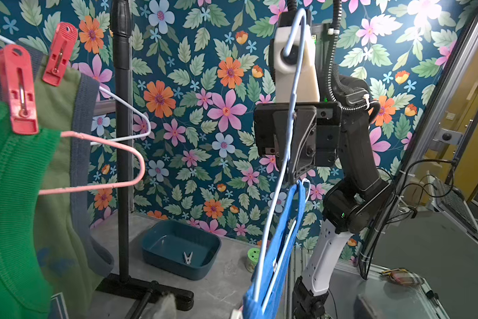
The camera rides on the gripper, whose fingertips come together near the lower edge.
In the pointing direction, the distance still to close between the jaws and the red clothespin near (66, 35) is 19 centimeters.
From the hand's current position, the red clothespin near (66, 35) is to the left.
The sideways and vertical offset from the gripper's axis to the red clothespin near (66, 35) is 19 centimeters left and 11 centimeters up.
